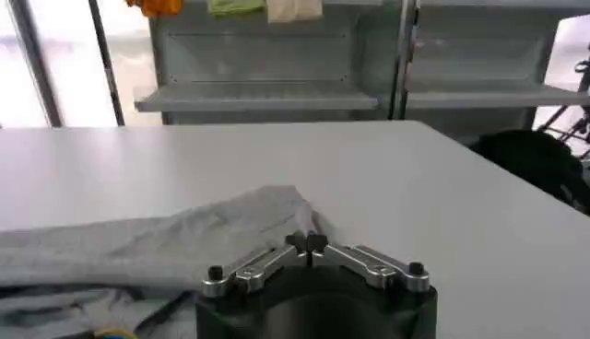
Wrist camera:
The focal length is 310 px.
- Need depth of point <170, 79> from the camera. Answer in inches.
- 56.8 in
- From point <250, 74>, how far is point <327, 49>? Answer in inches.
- 15.3 in
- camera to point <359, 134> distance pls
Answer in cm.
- 57.8 cm
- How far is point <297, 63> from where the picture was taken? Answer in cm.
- 146.3 cm
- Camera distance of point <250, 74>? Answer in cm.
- 147.1 cm
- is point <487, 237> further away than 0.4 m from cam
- no
